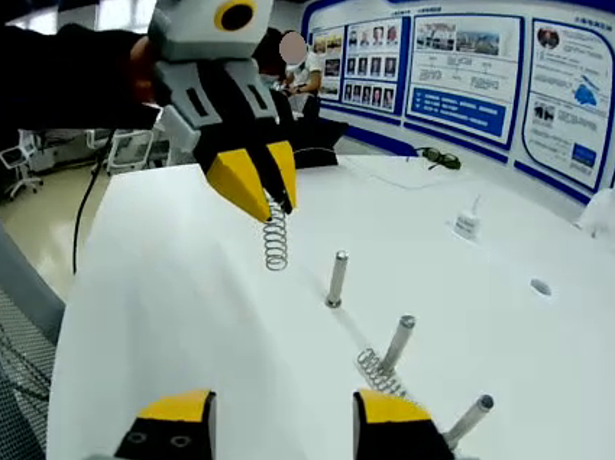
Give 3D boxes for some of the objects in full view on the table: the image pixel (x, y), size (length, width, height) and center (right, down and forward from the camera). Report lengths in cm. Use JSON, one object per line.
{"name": "silver metal rod", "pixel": [407, 323], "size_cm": [1.1, 0.7, 5.7], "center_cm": [6.8, 9.0, 21.4]}

